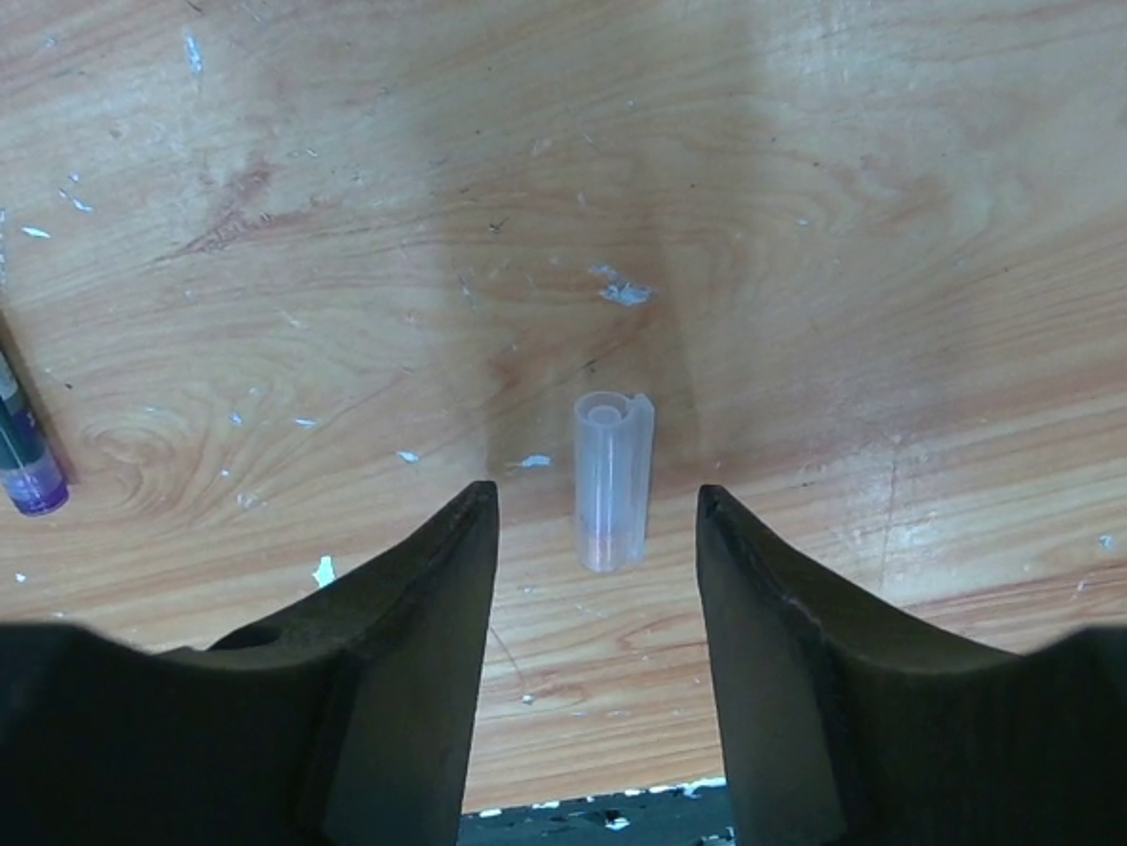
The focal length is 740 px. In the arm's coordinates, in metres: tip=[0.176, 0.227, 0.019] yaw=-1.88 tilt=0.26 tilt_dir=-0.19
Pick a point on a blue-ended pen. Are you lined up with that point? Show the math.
Blue-ended pen: pixel (31, 476)
Spot straight below the gripper: (572, 483)
Error right in the picture ≈ -0.109 m
Error up in the picture ≈ 0.004 m
Picture right, in the arm's axes = (cos(yaw), sin(yaw)) = (cos(-1.88), sin(-1.88)) = (-0.304, -0.953)
Picture up, in the arm's axes = (-sin(yaw), cos(yaw)) = (0.953, -0.304)
Move = error right · picture right + error up · picture up = -0.109 · (-0.304, -0.953) + 0.004 · (0.953, -0.304) = (0.037, 0.103) m
New position = tip + move = (0.176, 0.227) + (0.037, 0.103) = (0.213, 0.330) m
Distance to move = √(0.037² + 0.103²) = 0.109 m
Lined up (within 0.02 m)? 0.109 ≥ 0.02, so no
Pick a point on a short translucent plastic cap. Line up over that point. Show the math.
Short translucent plastic cap: pixel (614, 426)
Spot straight below the gripper: (572, 483)
Error right in the picture ≈ 0.009 m
Error up in the picture ≈ 0.018 m
Picture right, in the arm's axes = (cos(yaw), sin(yaw)) = (cos(-1.88), sin(-1.88)) = (-0.304, -0.953)
Picture up, in the arm's axes = (-sin(yaw), cos(yaw)) = (0.953, -0.304)
Move = error right · picture right + error up · picture up = 0.009 · (-0.304, -0.953) + 0.018 · (0.953, -0.304) = (0.014, -0.014) m
New position = tip + move = (0.176, 0.227) + (0.014, -0.014) = (0.190, 0.213) m
Distance to move = √(0.014² + (-0.014)²) = 0.01980 m
Lined up already (within 0.02 m)? 0.01980 < 0.02, so yes
